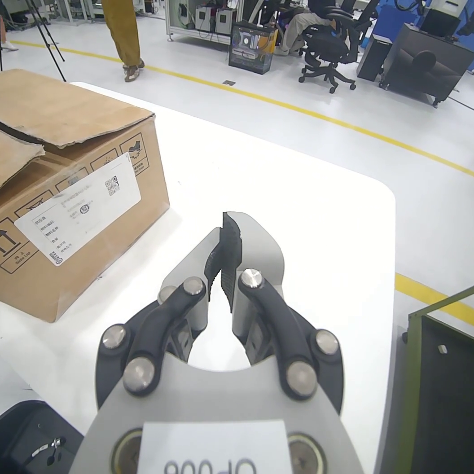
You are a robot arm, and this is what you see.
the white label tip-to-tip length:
12.7 cm
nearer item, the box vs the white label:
the box
